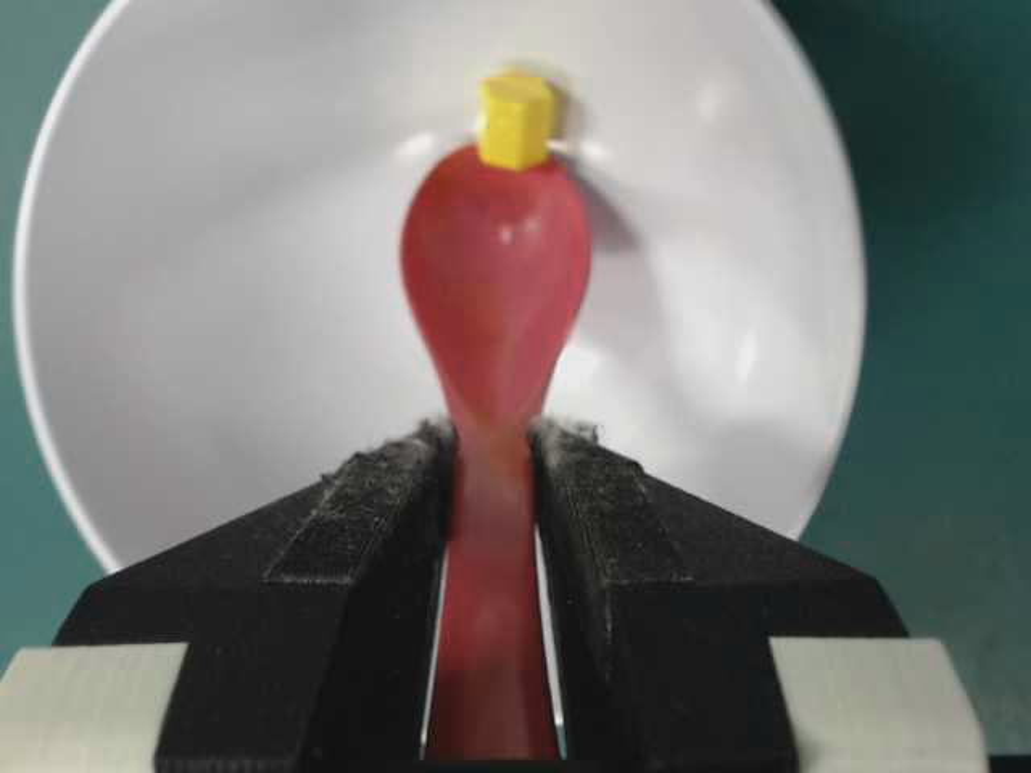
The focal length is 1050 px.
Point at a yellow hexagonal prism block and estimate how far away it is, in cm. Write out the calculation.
Location: (516, 121)
Edge pixels: (513, 170), (519, 73)
Size in pixels = sqrt((519 - 513)^2 + (170 - 73)^2) = 97 px
Real size ≈ 1.8 cm
Distance from the camera = focal length * real size / size in pixels = 1050 * 1.8 / 97 = 19.5 cm
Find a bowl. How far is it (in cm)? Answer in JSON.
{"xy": [195, 290], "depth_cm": 21.7}
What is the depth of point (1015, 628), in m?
0.223
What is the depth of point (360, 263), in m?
0.230
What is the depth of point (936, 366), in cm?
21.9
